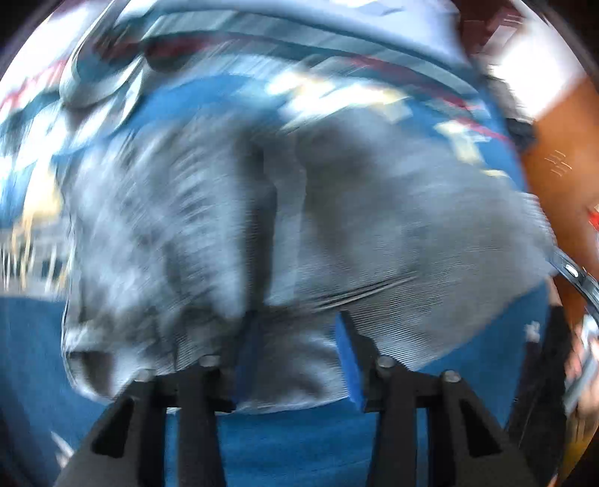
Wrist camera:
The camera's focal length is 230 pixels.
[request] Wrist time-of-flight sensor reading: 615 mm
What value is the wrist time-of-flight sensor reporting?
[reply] The wrist time-of-flight sensor is reporting 615 mm.
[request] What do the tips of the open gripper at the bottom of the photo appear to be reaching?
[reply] They appear to be reaching the crumpled garment in front of them.
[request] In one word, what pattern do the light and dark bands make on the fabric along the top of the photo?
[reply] Stripes
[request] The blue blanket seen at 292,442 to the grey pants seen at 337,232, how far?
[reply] 14.8cm
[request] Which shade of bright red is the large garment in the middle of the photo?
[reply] The garment is not red; it is grey.
